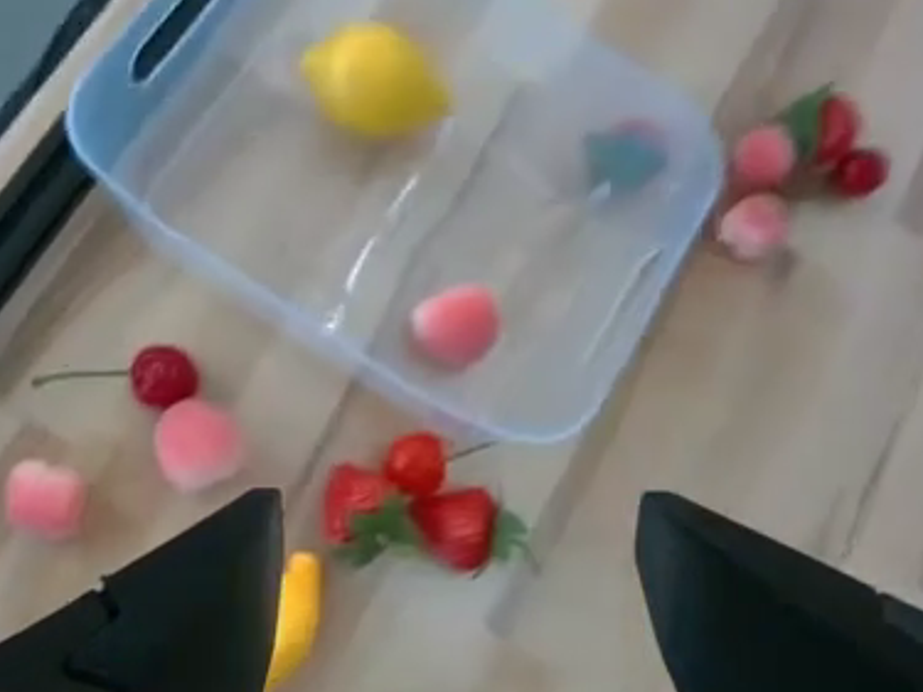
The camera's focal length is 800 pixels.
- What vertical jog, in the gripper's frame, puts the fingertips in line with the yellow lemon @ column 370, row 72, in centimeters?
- 6cm up.
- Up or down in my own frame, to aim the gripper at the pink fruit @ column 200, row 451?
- Down.
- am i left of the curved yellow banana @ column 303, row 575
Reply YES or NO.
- NO.
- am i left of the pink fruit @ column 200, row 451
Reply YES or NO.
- NO.
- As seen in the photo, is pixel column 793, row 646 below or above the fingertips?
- Below.
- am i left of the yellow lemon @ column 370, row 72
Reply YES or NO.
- NO.
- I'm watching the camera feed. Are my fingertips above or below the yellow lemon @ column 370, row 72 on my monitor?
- Below.
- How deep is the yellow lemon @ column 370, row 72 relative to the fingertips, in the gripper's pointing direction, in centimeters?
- ~24cm.
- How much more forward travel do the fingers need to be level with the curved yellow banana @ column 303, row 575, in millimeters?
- ~157mm.
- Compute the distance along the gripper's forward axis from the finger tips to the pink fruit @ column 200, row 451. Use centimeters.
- ~17cm.
